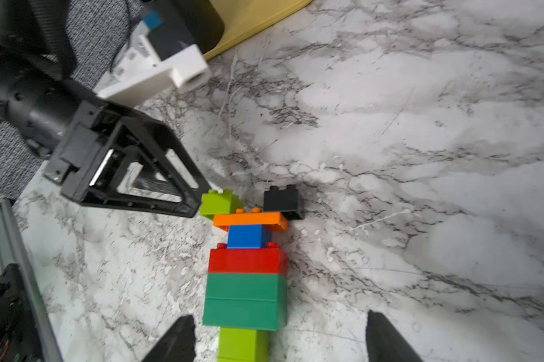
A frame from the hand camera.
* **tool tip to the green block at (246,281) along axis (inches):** 4
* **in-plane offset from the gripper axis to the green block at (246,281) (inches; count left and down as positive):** 1, 3
